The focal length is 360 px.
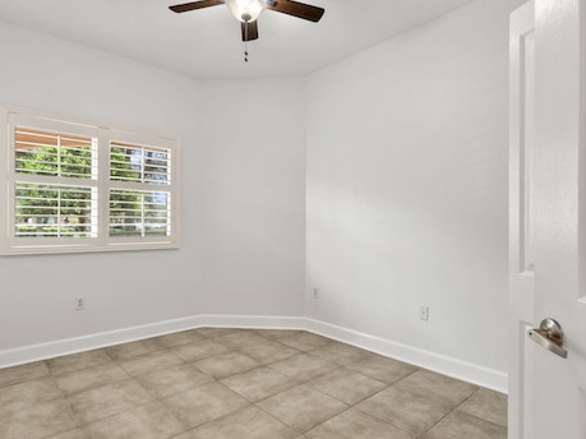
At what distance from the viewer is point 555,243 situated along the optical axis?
847 millimetres

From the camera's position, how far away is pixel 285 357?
10.4 ft

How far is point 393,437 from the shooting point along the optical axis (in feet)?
6.57

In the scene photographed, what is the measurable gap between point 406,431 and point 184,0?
10.9ft

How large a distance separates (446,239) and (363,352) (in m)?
1.31

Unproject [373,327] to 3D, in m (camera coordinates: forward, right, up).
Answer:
(3.43, 0.77, -1.03)

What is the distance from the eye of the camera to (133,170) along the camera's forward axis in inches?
145

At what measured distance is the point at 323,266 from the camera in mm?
3900

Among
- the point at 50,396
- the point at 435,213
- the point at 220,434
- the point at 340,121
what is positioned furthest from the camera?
the point at 340,121

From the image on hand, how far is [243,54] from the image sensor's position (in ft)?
11.8

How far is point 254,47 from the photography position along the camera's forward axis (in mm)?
3462

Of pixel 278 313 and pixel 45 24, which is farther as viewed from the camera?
pixel 278 313

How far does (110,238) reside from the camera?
3.52 meters

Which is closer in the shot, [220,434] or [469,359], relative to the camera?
[220,434]

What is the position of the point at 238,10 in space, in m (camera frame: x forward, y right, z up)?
(2.39, -0.36, 1.37)

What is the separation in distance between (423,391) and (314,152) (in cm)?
254

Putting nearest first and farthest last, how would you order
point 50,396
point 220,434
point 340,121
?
1. point 220,434
2. point 50,396
3. point 340,121

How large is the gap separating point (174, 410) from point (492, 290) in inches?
93.1

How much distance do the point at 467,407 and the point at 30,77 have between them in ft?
14.0

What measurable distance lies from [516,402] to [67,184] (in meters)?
3.60

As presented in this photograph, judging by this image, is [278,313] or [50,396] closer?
[50,396]

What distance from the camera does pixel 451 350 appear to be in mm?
2889

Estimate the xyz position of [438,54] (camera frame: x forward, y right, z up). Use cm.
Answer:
(300, 120, 136)
